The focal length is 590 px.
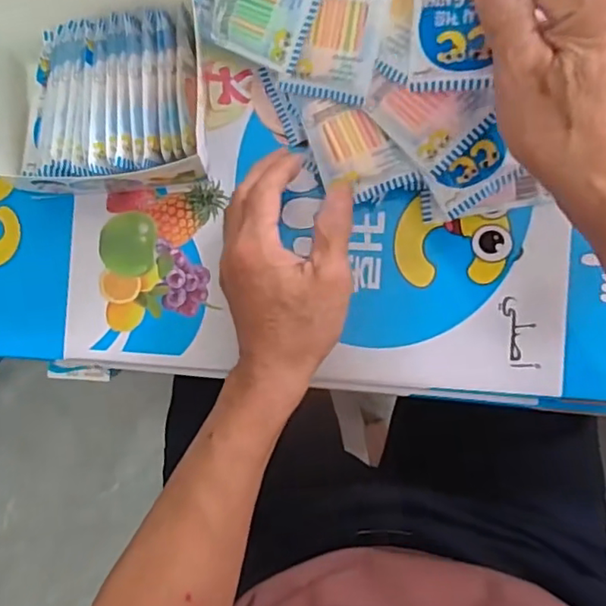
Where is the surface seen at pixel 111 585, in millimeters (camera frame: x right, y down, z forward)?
(-115, 170, 329)

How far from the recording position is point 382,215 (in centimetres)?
44.7

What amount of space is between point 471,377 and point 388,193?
14.5 cm

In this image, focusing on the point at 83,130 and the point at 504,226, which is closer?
the point at 83,130

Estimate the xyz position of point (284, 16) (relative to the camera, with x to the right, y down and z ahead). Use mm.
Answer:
(-16, -192, 408)

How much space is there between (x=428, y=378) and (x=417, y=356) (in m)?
0.017

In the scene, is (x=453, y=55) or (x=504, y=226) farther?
(x=504, y=226)

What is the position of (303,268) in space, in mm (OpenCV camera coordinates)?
(-3, -20, 364)

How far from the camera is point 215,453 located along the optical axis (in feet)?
1.134

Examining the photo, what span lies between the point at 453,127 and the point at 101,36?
242 millimetres

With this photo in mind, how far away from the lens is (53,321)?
16.95 inches

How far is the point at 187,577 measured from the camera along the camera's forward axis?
329mm

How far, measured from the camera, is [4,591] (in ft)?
3.255

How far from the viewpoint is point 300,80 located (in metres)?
0.416

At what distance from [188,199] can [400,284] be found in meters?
0.171

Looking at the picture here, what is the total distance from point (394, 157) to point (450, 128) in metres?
0.039

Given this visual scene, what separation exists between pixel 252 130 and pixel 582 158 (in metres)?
0.224

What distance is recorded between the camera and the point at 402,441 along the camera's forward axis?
1.961 feet

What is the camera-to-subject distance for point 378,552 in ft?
1.313

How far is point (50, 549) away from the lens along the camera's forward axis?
998mm
